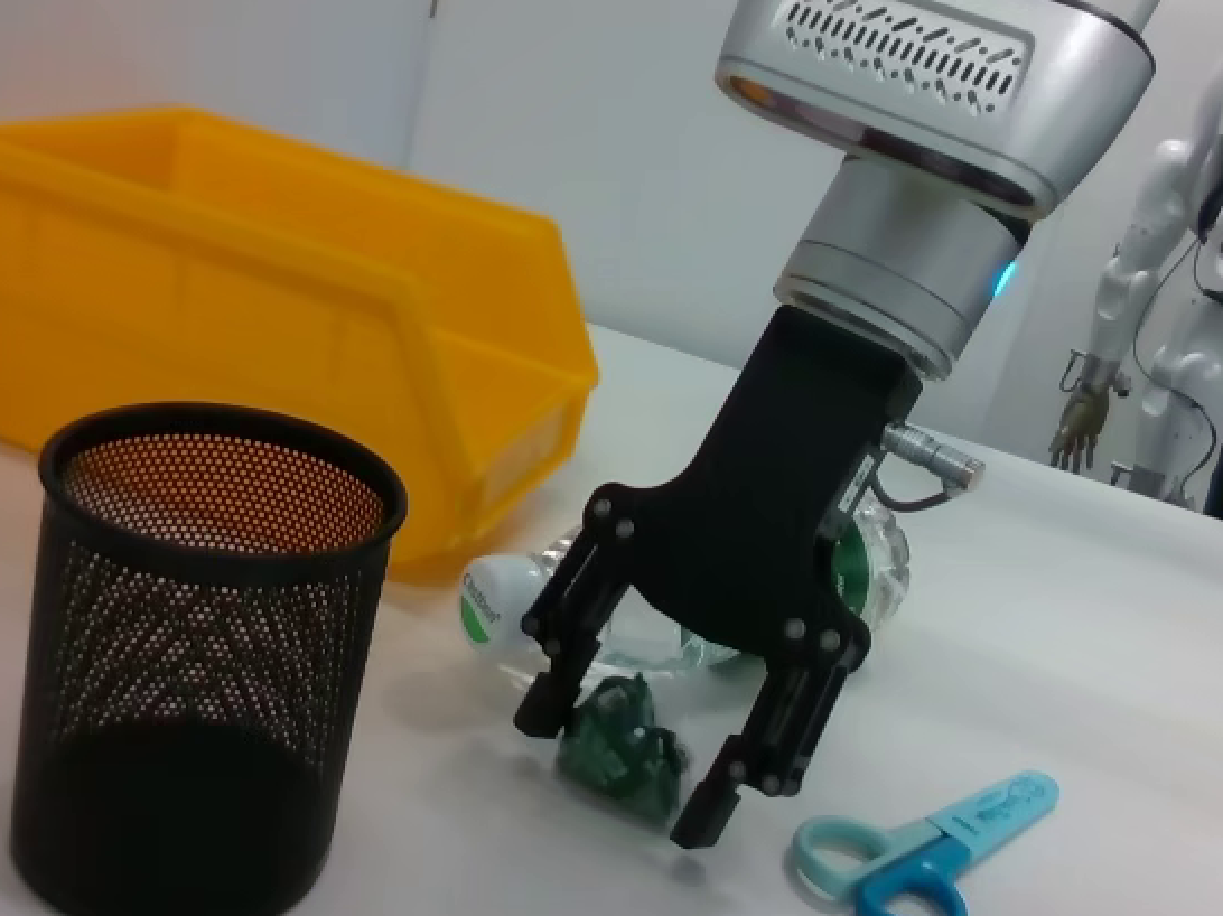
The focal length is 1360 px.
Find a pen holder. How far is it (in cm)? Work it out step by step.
Position in the image: (198, 668)
Endpoints: (28, 660), (360, 686)
Size in pixels = √((360 - 28)² + (686 - 660)²) = 333 px
Physical size ≈ 7.5 cm
Depth = focal length · physical size / size in pixels = 1360 · 7.5 / 333 = 30.6 cm
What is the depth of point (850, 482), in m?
0.36
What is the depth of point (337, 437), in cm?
35.5
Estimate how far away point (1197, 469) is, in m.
1.84
